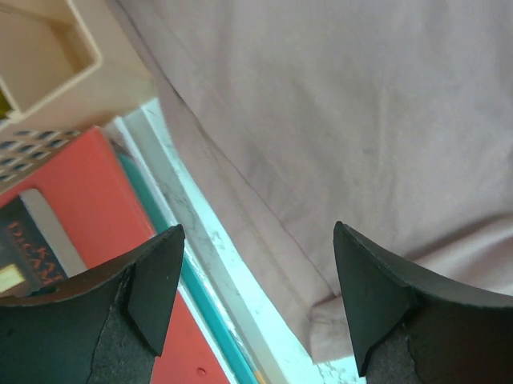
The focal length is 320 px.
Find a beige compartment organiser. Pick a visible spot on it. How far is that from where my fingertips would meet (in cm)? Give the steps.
Where the fingertips would meet: at (257, 232), depth ≈ 14.9 cm
Beige compartment organiser: at (65, 99), depth ≈ 18.3 cm
Forward = object depth - fingertip depth = 18.3 - 14.9 = 3.4 cm
Right of the fingertips ≈ -11.4 cm
Down from the fingertips ≈ -7.4 cm
Distance = √(forward² + right² + down²) = √(3.4² + (-11.4)² + (-7.4)²) = 14.0 cm
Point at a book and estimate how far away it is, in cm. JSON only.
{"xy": [40, 256], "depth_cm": 24.8}
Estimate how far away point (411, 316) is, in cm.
7.3
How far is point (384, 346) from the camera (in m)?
0.089
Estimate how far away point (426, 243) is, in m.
0.243
